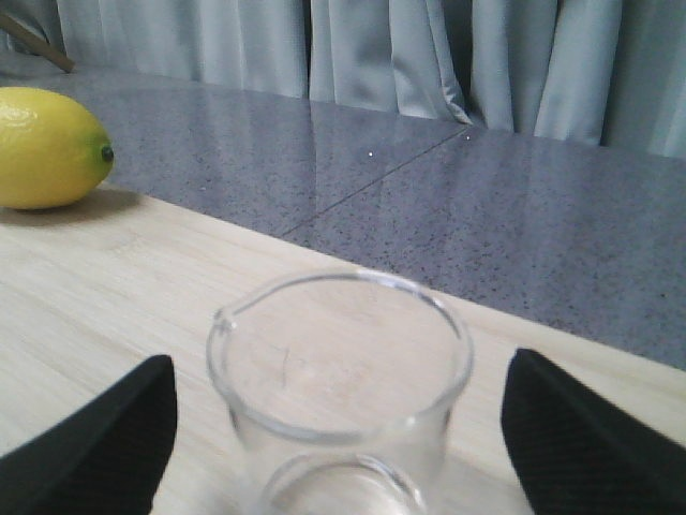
What is the Euclidean distance between the surface at column 343, row 50 and the surface at column 5, row 385, in centimeters?
=> I get 48.5 centimetres.
What is the Euclidean distance between the surface at column 462, row 59 and the surface at column 462, row 414, in centimeters?
=> I get 42.4 centimetres.
What is the Euclidean distance between the surface at column 375, row 382 and the surface at column 309, row 201, in centimeters?
=> I get 20.0 centimetres.
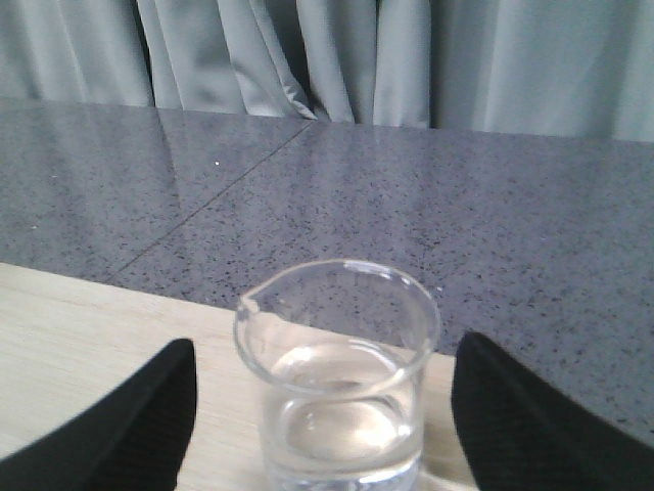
What is the Euclidean distance between the surface at column 552, row 36 and the surface at column 497, row 170, in centimeters?
=> I get 12.7 centimetres.
What is the Euclidean distance between the surface at column 331, row 454 and the surface at column 482, row 29, in centimeters?
=> I get 39.9 centimetres.
What is the Euclidean distance between the surface at column 43, row 188 and the surface at column 0, row 275, in centimeters?
=> I get 16.3 centimetres.
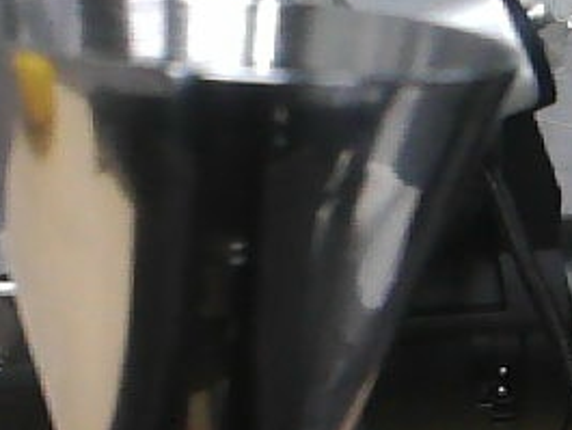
What is the Euclidean distance between the surface at column 305, row 372 and the surface at column 398, row 405, in centimeters?
=> I get 16.7 centimetres.
What is the Euclidean distance between the surface at column 339, row 379 and the surface at column 102, row 52, in centimeters?
=> I get 4.4 centimetres.
What is the Euclidean distance between the surface at column 363, row 323 and the surface at column 566, row 346, in centimeters?
=> I get 16.6 centimetres.
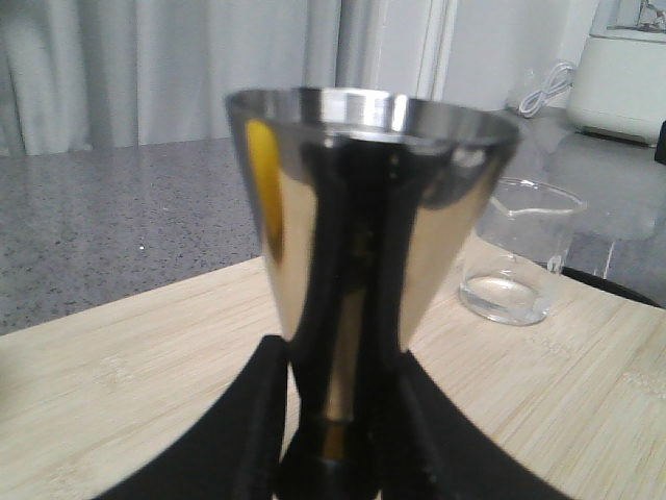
What is the Euclidean distance between the surface at column 441, row 131 and the surface at column 282, row 158, in centimeters?
=> I get 4.8 centimetres.
What is the Euclidean distance between the surface at column 501, row 332 and the surface at column 356, row 184, in centimeters?
=> I get 20.1 centimetres.
What is the Euclidean distance between the surface at column 449, row 426 and the surface at column 464, row 136, in centimeters?
=> I get 5.3 centimetres.
